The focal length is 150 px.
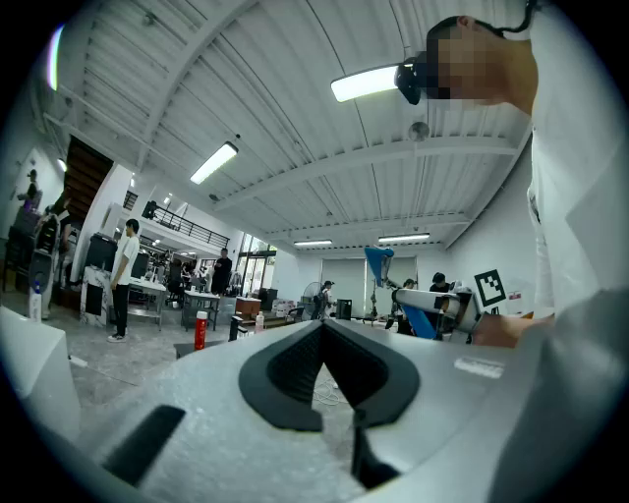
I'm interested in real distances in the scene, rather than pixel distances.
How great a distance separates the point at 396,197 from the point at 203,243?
830.7 cm

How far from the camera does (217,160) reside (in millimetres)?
1535

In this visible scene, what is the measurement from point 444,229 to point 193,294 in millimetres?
6171

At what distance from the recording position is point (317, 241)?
4.109 m

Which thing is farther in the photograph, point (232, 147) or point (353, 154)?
point (353, 154)

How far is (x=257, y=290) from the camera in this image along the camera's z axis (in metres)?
5.546

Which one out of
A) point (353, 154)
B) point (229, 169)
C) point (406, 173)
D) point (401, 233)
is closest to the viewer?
point (353, 154)

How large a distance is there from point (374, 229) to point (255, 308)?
3764 mm

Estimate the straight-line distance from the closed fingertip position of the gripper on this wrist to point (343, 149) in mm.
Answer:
2097

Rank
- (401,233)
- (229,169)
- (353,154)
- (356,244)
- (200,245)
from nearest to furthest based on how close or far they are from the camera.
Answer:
(353,154), (229,169), (401,233), (356,244), (200,245)

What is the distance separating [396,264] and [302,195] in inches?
153.38

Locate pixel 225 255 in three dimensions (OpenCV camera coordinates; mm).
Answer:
(-2594, 155, 3831)

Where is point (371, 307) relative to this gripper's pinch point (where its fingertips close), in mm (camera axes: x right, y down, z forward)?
(1826, 1870, 4584)

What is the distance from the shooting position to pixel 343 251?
5.214m

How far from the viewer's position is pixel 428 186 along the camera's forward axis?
78.44 inches

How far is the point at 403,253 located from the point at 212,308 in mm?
5731

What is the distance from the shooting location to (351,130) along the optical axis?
4.588 feet

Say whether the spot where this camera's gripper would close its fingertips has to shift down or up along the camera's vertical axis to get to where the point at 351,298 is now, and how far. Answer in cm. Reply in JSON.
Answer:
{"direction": "down", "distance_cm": 162.2}

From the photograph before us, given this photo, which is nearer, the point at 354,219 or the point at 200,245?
the point at 354,219

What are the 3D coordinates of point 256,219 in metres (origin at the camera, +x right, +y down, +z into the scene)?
(-1.686, -0.859, 3.899)

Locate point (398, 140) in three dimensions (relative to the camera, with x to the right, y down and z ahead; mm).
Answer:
(978, -1316, 1408)

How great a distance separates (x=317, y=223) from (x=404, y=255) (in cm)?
308.9

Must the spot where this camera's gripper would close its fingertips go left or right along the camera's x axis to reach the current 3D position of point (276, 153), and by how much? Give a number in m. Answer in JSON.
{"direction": "left", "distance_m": 0.570}

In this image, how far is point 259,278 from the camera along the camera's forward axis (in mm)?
5720

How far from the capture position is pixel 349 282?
5119 millimetres

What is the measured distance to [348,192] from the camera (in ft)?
8.192
